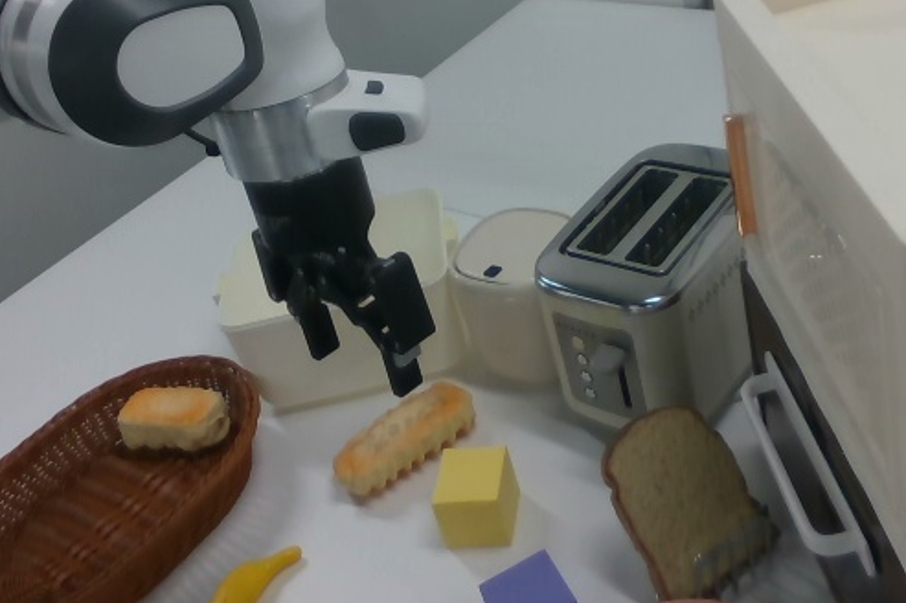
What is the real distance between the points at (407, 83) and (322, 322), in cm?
20.3
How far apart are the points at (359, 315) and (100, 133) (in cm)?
20.7
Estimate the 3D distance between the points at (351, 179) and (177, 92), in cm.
14.2
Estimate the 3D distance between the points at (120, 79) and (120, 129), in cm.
2.9
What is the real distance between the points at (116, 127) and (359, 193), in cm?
16.8
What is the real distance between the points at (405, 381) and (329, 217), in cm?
12.2
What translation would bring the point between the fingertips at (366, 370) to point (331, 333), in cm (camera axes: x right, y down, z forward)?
-2.8, -2.2, 2.8
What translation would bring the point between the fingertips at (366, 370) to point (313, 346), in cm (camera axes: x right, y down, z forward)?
-4.0, -1.4, 1.8
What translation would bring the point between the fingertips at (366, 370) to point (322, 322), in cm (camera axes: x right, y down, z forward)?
-3.4, -3.1, 2.0
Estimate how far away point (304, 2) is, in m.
0.629
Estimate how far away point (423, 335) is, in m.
0.698
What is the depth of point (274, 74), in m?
0.630
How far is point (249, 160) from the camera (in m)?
0.654
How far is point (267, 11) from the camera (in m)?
0.614
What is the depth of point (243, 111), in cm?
63.7
